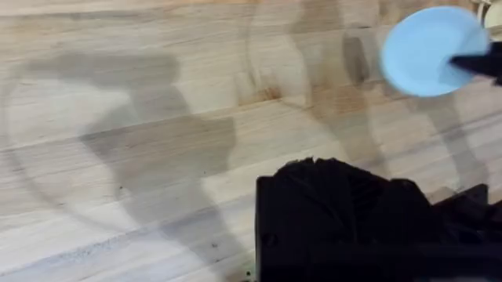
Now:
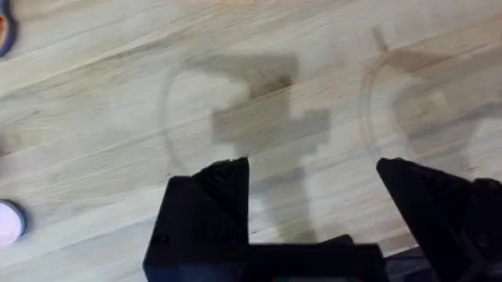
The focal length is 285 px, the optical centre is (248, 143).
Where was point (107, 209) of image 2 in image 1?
[12, 235]
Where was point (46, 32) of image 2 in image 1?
out of view
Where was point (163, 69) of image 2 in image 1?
[137, 49]
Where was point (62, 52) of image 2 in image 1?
out of view
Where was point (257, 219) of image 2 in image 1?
[224, 245]
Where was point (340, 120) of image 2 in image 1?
[318, 141]
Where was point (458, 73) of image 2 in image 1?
[408, 111]
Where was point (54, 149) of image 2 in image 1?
out of view
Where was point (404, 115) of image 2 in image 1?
[368, 143]
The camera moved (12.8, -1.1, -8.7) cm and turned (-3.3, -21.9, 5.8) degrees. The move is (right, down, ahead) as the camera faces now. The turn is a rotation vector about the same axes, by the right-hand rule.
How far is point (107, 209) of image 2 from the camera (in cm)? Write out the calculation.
In image 1: (12, 235)
Lens distortion: small
With the camera's turn undone = (12, 235) rotated by (3.3, 21.9, -5.8) degrees = (166, 216)
Shift in x = 166 − 107 = 59 px
Pixels from centre = 166 − 248 = -82 px
Depth = (focal length × move right − pixels from centre × move ahead) ÷ shift = (285 × 12.8 − (-82) × (-8.7)) ÷ 59 = (3648 − 713.4) ÷ 59 = 2934.6 ÷ 59 = 49.7 cm
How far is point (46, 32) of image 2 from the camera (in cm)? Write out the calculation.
In image 1: out of view, so can't triangulate
Depth by eye ≈ 44.7 cm
